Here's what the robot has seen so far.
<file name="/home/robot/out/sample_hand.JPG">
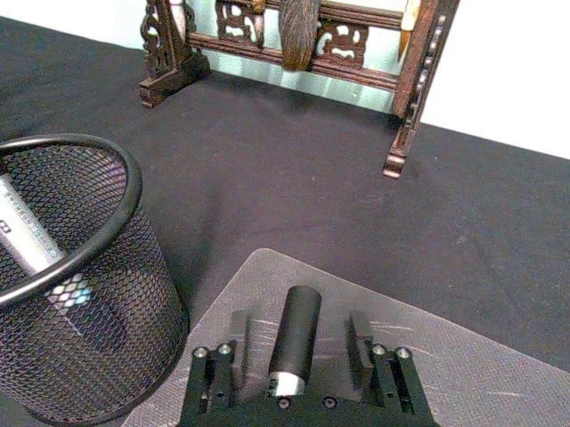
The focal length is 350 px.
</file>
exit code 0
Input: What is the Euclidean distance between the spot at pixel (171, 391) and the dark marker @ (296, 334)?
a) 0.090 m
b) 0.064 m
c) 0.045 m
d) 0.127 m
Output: b
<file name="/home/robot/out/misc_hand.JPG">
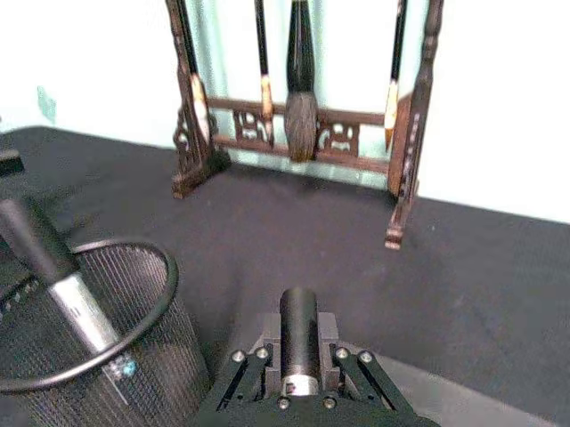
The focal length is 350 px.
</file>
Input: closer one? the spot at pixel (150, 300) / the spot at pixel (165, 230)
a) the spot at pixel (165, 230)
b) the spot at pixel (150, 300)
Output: b
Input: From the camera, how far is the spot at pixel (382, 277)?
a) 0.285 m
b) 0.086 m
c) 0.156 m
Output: a
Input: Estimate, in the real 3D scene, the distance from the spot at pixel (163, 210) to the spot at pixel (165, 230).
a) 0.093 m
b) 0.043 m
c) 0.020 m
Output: b
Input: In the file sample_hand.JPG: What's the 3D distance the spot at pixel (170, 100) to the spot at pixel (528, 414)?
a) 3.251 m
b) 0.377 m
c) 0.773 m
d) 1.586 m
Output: b
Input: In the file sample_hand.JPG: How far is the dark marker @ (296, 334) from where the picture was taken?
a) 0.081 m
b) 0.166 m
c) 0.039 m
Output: b
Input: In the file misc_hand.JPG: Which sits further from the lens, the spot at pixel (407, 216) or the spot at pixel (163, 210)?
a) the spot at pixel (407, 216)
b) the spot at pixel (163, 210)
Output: b
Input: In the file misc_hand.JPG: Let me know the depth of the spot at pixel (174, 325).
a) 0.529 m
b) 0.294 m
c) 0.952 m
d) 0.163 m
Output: d
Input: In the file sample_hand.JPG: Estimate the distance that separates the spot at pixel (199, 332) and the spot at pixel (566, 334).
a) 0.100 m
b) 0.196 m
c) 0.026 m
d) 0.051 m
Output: b
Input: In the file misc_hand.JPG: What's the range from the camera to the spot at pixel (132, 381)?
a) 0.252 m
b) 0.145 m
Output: b
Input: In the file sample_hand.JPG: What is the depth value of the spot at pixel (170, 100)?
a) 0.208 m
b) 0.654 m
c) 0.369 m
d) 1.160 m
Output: c
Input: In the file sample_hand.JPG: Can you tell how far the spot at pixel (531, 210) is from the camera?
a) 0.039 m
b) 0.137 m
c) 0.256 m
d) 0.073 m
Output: c
